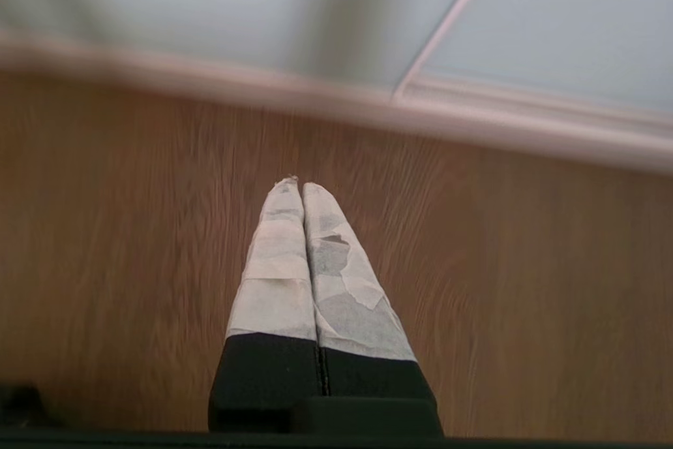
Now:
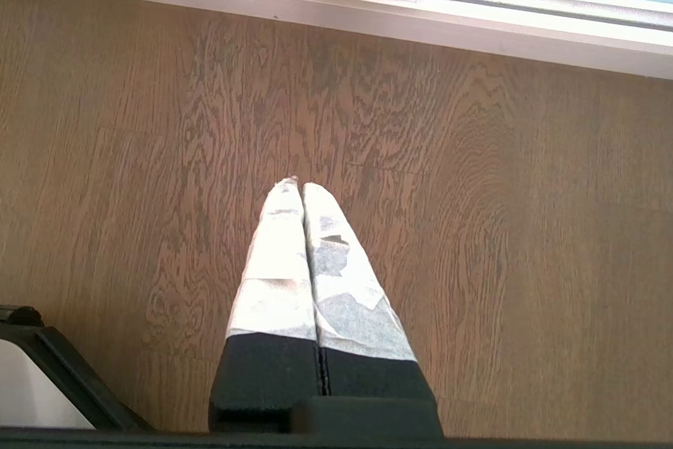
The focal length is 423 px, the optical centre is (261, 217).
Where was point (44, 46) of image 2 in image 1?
[49, 128]
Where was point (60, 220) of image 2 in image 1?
[59, 295]
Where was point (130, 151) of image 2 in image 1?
[127, 228]
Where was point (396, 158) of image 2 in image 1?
[376, 235]
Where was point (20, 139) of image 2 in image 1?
[23, 216]
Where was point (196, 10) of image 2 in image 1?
[191, 97]
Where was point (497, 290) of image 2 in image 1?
[470, 362]
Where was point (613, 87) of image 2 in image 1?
[570, 171]
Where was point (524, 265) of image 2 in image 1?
[494, 337]
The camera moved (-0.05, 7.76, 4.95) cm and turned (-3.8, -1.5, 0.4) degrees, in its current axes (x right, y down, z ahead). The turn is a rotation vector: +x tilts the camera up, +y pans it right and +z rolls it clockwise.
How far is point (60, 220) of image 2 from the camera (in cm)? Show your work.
In image 1: (59, 295)
Lens distortion: small
Without the rotation = (59, 295) rotated by (3.8, 1.5, -0.4) degrees = (75, 267)
Parallax in y = 267 − 220 = 47 px
Pixels from centre = 267 − 217 = 50 px
Depth = (focal length × move down − pixels from centre × move ahead) ÷ parallax = (423 × 7.76 − 50 × 4.95) ÷ 47 = (3282.48 − 247.5) ÷ 47 = 3034.98 ÷ 47 = 64.6 cm
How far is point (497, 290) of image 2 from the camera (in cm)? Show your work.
In image 1: (470, 362)
Lens distortion: small
Without the rotation = (470, 362) rotated by (3.8, 1.5, -0.4) degrees = (480, 332)
Parallax in y = 332 − 290 = 42 px
Pixels from centre = 332 − 217 = 115 px
Depth = (focal length × move down − pixels from centre × move ahead) ÷ parallax = (423 × 7.76 − 115 × 4.95) ÷ 42 = (3282.48 − 569.25) ÷ 42 = 2713.23 ÷ 42 = 64.6 cm
